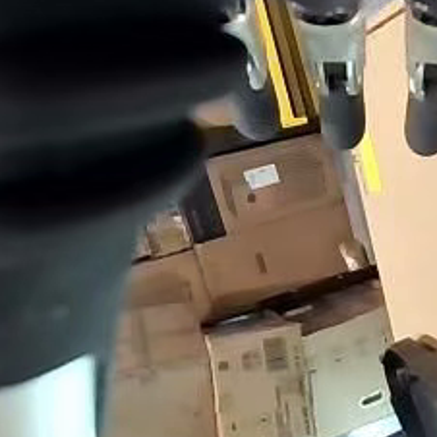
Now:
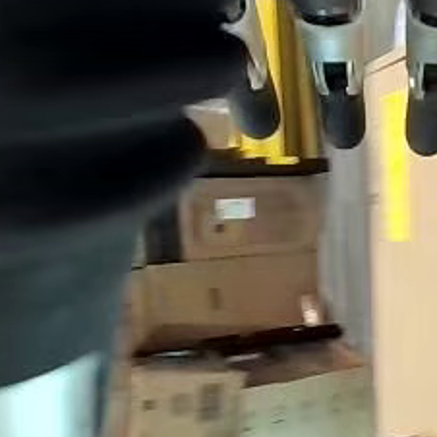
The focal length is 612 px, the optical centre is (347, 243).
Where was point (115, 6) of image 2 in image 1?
on the gripper
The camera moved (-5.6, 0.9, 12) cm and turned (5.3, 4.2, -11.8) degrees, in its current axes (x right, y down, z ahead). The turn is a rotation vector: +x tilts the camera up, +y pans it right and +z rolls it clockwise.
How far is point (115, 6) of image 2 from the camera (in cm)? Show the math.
Match in image 1: it moves with the camera, so can't triangulate
Depth ~ 5.9 cm
